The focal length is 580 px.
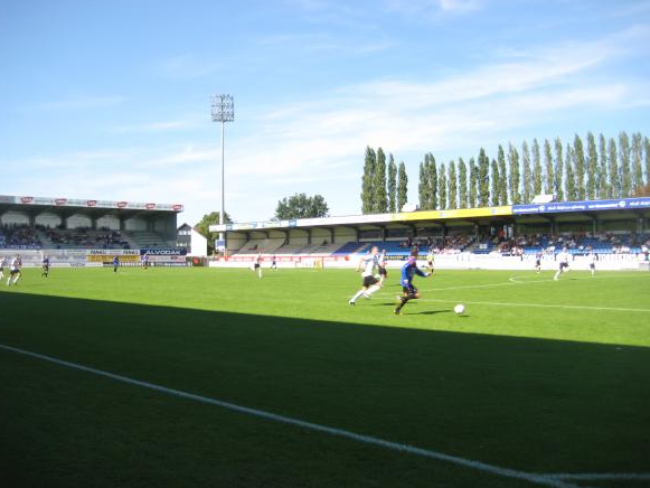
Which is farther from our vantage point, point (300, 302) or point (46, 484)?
point (300, 302)

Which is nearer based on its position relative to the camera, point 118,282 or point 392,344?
point 392,344

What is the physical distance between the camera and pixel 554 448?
5.50 metres

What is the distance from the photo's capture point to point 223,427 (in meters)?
6.19

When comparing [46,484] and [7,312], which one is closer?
[46,484]

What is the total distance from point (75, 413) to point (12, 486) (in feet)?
6.84

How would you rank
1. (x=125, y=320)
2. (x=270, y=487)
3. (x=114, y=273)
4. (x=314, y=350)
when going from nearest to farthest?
(x=270, y=487) → (x=314, y=350) → (x=125, y=320) → (x=114, y=273)

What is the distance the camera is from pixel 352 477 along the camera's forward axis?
482cm

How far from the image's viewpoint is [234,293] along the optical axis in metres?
26.4

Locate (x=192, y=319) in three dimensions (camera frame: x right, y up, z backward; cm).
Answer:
(-379, -217, -1651)

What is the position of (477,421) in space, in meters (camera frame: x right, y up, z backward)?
(1.69, -1.97, -6.38)

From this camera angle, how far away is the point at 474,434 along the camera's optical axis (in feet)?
19.4

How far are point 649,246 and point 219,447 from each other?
186ft

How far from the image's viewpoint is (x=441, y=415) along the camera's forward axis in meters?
6.61

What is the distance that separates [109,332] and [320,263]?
173 feet

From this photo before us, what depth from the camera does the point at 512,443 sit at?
5.63m

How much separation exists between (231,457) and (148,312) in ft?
46.1

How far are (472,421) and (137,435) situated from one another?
3599 millimetres

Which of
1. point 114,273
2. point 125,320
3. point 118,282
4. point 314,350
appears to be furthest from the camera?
point 114,273

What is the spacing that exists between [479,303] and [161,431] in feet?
52.5

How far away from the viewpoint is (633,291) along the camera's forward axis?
24593mm

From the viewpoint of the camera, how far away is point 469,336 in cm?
1287

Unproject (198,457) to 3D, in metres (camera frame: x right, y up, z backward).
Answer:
(-1.16, -1.96, -5.29)
